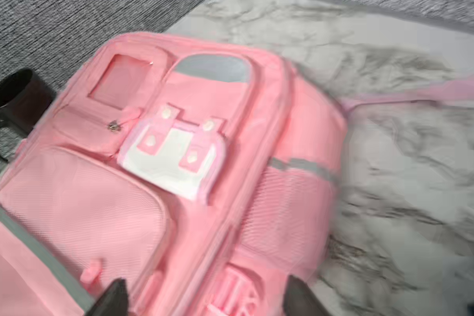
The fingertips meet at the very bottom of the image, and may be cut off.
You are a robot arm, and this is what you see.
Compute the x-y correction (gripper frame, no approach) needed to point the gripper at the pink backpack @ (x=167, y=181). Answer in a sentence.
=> The in-plane displacement from the gripper axis to the pink backpack @ (x=167, y=181) amounts to 3.7 cm to the left and 4.0 cm down.
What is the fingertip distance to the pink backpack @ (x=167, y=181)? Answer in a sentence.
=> The gap from the gripper tips to the pink backpack is around 14.3 cm.
